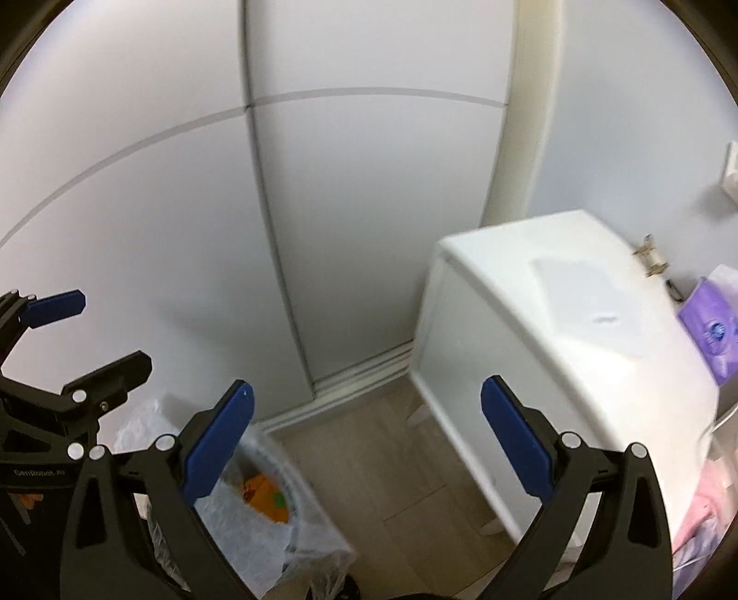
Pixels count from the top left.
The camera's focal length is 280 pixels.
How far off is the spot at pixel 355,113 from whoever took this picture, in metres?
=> ~0.301 m.
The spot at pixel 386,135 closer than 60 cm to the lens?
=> Yes.
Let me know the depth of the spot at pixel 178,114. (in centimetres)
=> ~19.7 cm.
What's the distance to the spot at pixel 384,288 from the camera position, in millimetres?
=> ~556 mm.
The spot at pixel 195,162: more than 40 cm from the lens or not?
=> No.
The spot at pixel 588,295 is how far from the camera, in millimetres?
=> ~263 mm.
